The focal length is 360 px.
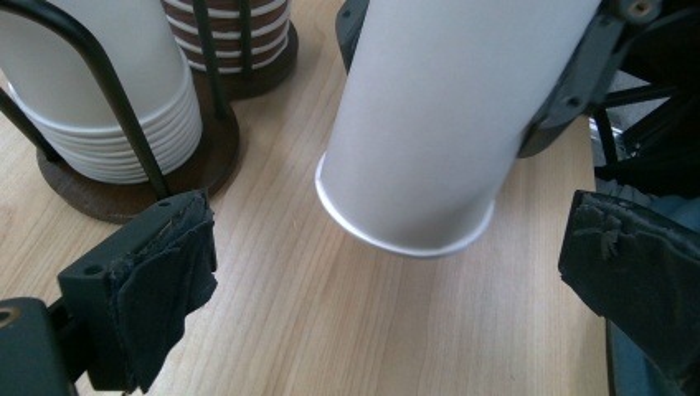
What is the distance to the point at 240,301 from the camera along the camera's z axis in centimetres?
18.8

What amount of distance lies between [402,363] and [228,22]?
0.215 metres

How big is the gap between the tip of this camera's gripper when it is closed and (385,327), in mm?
105

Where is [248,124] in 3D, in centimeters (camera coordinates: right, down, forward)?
(-6.9, -5.0, 24.3)

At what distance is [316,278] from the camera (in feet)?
0.664

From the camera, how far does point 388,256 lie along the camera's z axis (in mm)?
217

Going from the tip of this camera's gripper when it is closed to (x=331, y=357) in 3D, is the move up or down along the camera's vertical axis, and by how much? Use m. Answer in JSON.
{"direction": "down", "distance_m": 0.074}

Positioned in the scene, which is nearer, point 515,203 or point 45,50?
point 45,50

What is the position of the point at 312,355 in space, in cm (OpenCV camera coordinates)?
(-1.9, 8.1, 18.3)

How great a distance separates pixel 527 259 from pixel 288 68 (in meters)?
0.214

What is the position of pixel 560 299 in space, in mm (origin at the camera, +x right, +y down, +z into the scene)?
(133, 64, 226)

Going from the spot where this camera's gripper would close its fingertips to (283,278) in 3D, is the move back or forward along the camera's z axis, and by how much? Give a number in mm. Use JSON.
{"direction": "forward", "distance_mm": 85}

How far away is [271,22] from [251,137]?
74 mm

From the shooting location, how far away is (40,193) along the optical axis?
0.638 ft

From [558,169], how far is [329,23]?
0.225 meters

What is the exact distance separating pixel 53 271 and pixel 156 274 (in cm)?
15.8

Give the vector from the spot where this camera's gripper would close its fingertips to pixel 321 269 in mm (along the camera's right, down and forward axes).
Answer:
(-26, 34, 92)

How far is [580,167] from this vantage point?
28.6 cm

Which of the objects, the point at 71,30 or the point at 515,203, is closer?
the point at 71,30

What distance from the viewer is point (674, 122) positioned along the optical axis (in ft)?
1.072

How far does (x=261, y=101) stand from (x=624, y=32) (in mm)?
207

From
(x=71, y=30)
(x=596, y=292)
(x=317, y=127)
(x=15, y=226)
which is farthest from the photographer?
(x=317, y=127)

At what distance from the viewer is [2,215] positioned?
0.186m

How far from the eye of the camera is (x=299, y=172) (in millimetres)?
233

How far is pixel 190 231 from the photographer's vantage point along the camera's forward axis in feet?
0.258

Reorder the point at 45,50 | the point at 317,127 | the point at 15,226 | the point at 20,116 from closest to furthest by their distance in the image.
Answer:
1. the point at 45,50
2. the point at 20,116
3. the point at 15,226
4. the point at 317,127

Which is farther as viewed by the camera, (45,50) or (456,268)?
(456,268)
